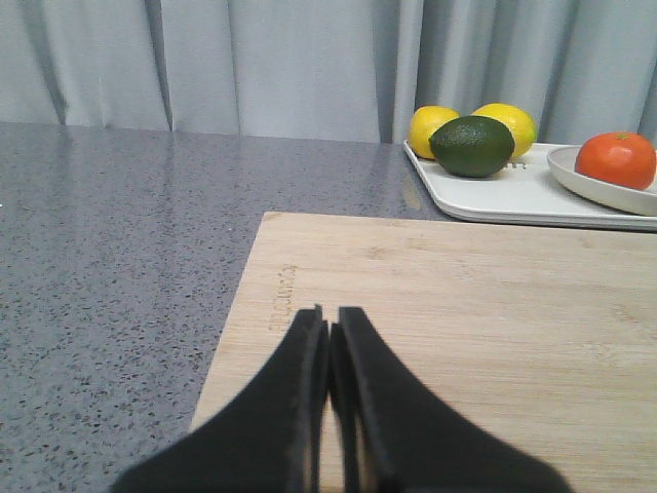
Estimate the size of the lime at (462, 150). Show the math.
Actual span ≈ 7.8 cm
Endpoints: (436, 159), (510, 134)
Span in the image = sqrt((510 - 436)^2 + (159 - 134)^2) = 78 px
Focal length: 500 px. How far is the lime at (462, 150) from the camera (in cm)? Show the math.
Distance = focal length * actual span / span in the image = 500 * 7.8 / 78 = 50.0 cm
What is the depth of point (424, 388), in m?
0.082
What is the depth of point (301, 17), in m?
0.626
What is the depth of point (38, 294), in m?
0.292
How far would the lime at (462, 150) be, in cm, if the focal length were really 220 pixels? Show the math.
Distance = focal length * actual span / span in the image = 220 * 7.8 / 78 = 22.0 cm
